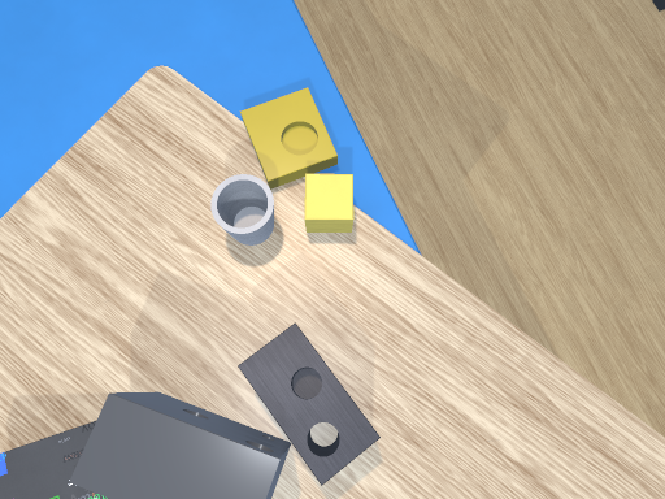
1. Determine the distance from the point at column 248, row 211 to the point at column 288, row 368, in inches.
6.0 in
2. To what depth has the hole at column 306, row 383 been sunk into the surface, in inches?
0.6 in
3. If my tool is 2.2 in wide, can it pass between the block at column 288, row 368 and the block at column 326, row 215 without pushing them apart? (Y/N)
Y
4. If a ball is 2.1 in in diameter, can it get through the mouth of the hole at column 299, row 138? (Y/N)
N
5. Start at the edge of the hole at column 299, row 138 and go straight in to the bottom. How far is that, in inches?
0.3 in
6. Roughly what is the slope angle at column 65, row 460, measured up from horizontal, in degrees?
19°
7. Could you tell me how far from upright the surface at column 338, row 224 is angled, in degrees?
2°
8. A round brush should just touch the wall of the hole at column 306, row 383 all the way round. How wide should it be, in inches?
0.8 in
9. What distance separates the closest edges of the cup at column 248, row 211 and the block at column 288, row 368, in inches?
3.0 in
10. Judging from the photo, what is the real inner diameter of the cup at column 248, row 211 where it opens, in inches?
1.5 in
